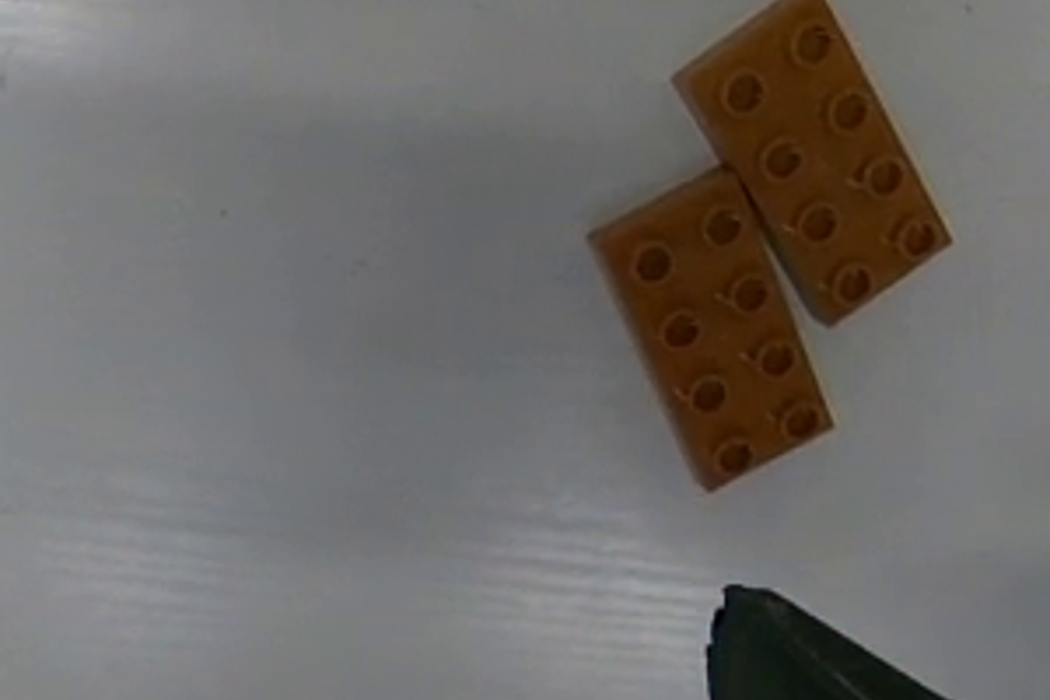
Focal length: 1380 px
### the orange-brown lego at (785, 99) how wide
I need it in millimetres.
Roughly 31 mm.

